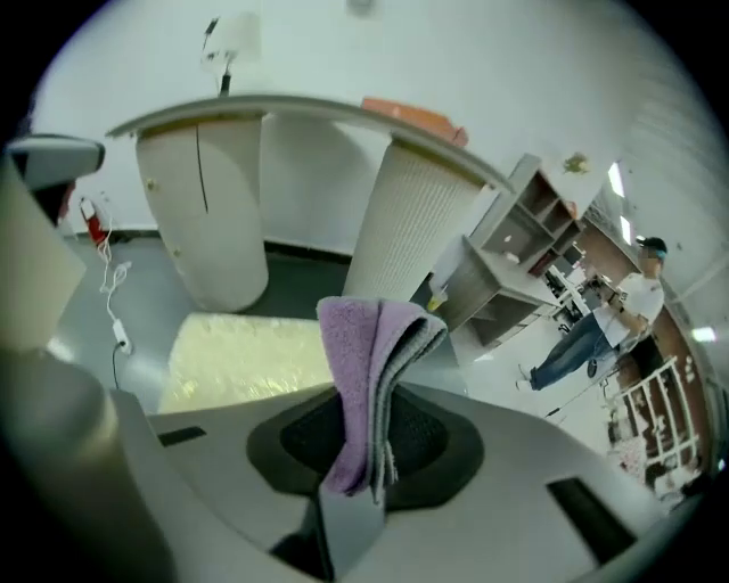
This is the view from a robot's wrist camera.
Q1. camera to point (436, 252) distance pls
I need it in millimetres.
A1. About 471 millimetres

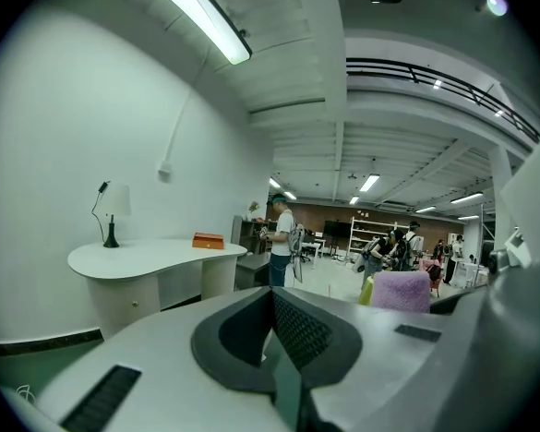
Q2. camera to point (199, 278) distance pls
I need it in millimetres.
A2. About 1373 millimetres

